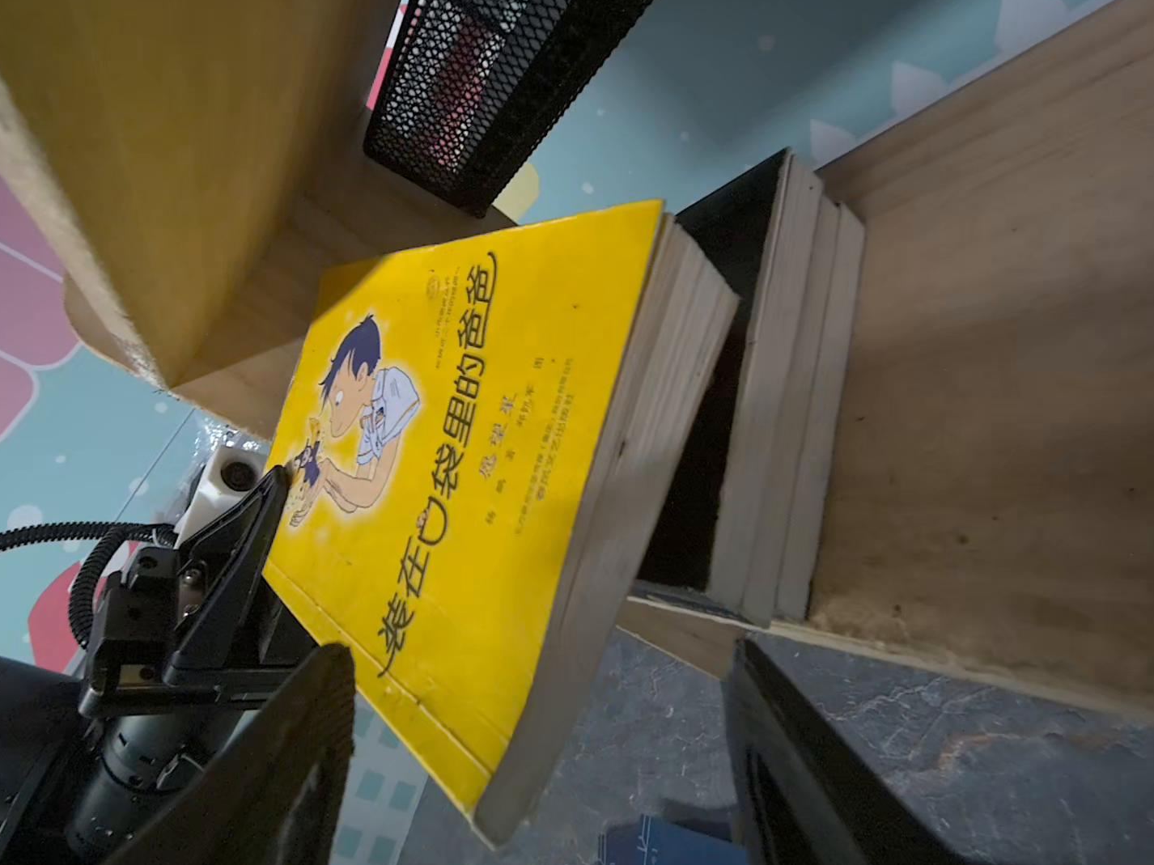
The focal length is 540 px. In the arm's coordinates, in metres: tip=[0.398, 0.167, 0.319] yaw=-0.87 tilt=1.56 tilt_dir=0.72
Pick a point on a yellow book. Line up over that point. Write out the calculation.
Yellow book: pixel (505, 368)
Where the gripper would land: (855, 848)
Gap right in the image ≈ 0.008 m (measured parallel to the ground, though from here the point appears left of the landing spot)
Gap up in the image ≈ 0.079 m
Image right, in the arm's axes = (cos(yaw), sin(yaw)) = (cos(-0.87), sin(-0.87)) = (0.645, -0.764)
Image up, in the arm's axes = (-sin(yaw), cos(yaw)) = (0.764, 0.645)
Move = gap right * image right + gap up * image up = 0.008 * (0.645, -0.764) + 0.079 * (0.764, 0.645) = (0.066, 0.045) m
New position = tip + move = (0.398, 0.167) + (0.066, 0.045) = (0.464, 0.212) m
Length of the move = sqrt(0.066^2 + 0.045^2) = 0.080 m
Lined up to begin with (within 0.02 m)? 0.080 >= 0.02, so no
